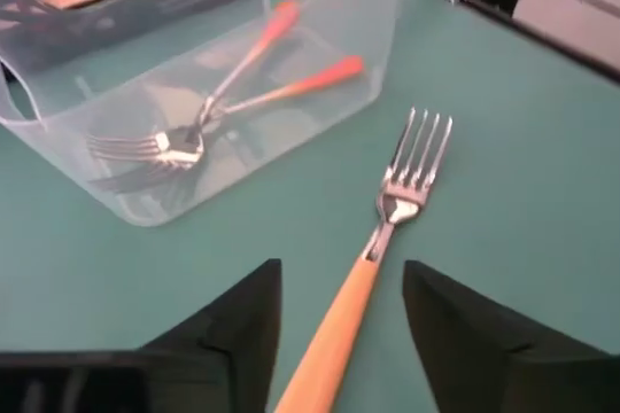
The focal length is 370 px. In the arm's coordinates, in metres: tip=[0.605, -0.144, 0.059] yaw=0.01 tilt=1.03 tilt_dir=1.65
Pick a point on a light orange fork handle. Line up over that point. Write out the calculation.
Light orange fork handle: at (341, 330)
Going straight down, the gripper lands at: (350, 328)
Error right in the image: about -0.003 m
Error up in the image: about 0.000 m
Image right, in the arm's axes = (cos(yaw), sin(yaw)) = (cos(0.01), sin(0.01)) = (1.000, 0.010)
Image up, in the arm's axes = (-sin(yaw), cos(yaw)) = (-0.010, 1.000)
Move = error right * image right + error up * image up = -0.003 * (1.000, 0.010) + 0.000 * (-0.010, 1.000) = (-0.003, 0.000) m
Goal = tip + move = (0.605, -0.144) + (-0.003, 0.000) = (0.602, -0.144) m
Length of the move = sqrt((-0.003)^2 + 0.000^2) = 0.003 m
Already lined up (within 0.02 m)? 0.003 < 0.02, so yes
